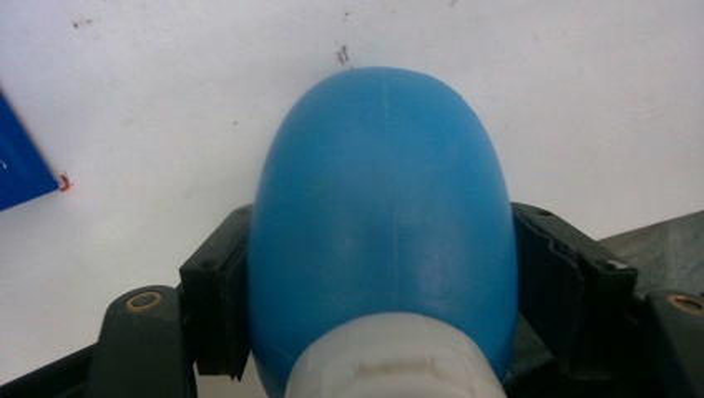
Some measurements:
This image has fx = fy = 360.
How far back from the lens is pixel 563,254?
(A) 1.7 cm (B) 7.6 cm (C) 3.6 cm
B
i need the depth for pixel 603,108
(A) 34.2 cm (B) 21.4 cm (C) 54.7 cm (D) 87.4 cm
B
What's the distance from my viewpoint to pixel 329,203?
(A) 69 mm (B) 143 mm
A
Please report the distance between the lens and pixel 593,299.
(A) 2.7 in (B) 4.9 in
A
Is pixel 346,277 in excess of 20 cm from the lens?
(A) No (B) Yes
A
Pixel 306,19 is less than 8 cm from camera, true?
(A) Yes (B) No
B
